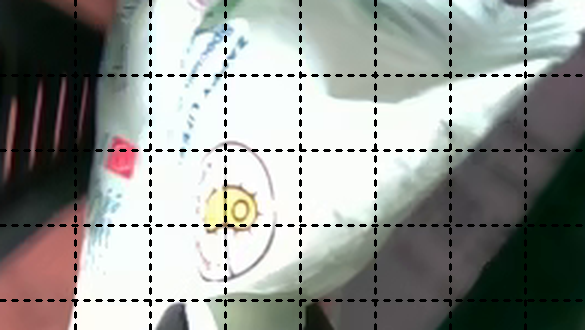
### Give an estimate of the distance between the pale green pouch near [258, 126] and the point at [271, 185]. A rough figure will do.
7mm

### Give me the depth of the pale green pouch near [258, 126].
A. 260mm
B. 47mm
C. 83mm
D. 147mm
C

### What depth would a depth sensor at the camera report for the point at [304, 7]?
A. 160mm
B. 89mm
B

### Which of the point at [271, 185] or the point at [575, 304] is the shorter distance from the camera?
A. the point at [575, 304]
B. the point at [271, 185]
B

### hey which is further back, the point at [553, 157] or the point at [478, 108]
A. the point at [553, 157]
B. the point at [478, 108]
A

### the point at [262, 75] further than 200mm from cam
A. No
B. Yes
A

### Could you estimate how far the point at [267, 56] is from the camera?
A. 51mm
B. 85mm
B

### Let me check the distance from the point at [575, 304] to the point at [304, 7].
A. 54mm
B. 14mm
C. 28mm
A

